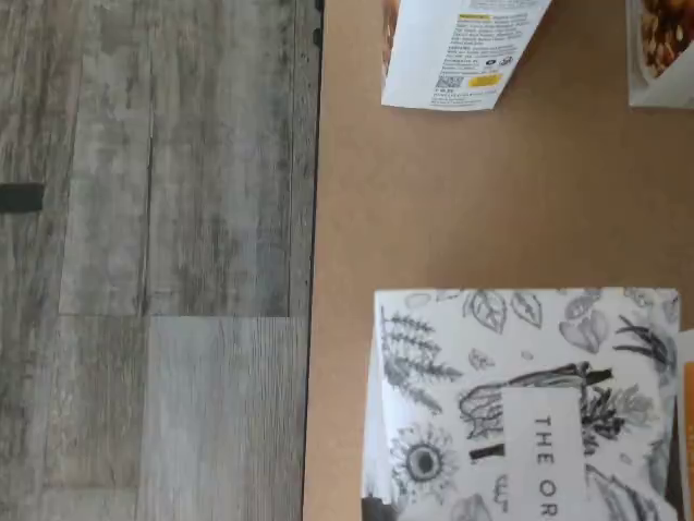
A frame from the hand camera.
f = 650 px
Estimate depth: the tan shelf board @ (434, 195). Answer in a sentence. Write "unknown" for anything that's not in the picture.
From where the picture was taken, the tan shelf board @ (434, 195) is about 13.0 in away.

Can you tell how far point (270, 263) is from the camera? Answer in a sentence.
In camera coordinates, point (270, 263) has a depth of 15.7 in.

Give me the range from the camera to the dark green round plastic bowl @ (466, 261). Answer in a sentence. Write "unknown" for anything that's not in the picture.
unknown

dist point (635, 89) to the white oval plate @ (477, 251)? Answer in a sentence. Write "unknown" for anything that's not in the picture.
unknown

Looking at this photo, what's the depth of point (350, 99)? Answer in a sentence.
Seen from the camera, point (350, 99) lies at a depth of 13.4 in.

